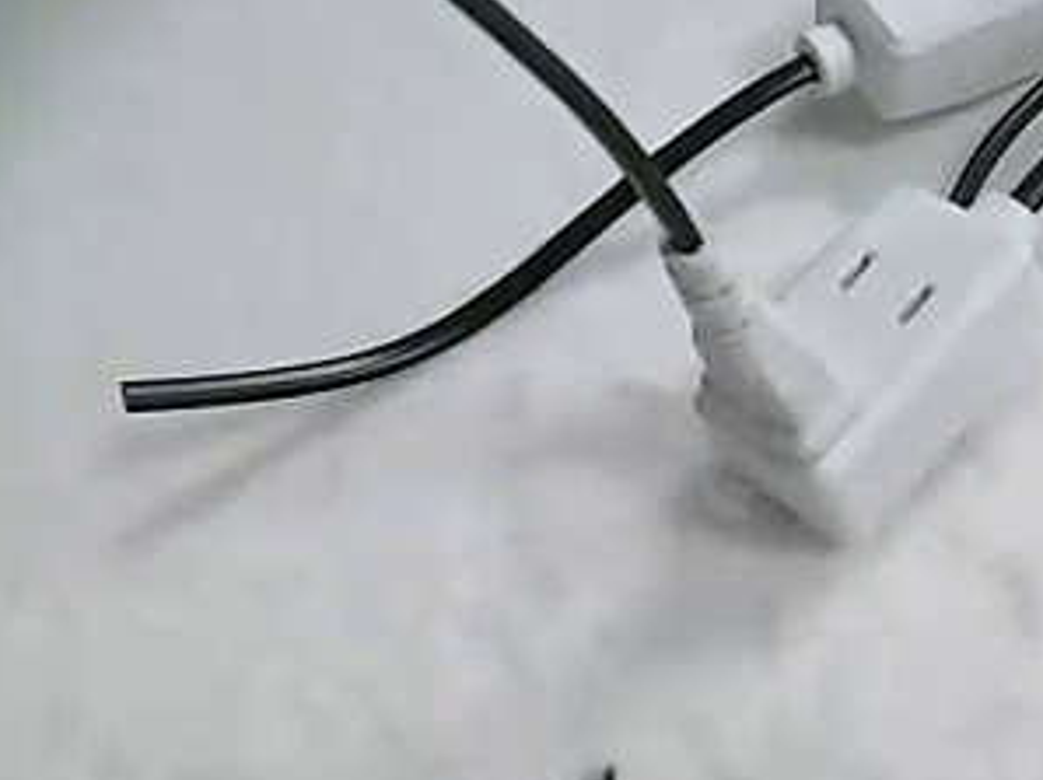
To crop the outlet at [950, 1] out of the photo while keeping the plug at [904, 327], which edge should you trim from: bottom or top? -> top
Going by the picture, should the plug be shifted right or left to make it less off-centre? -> left
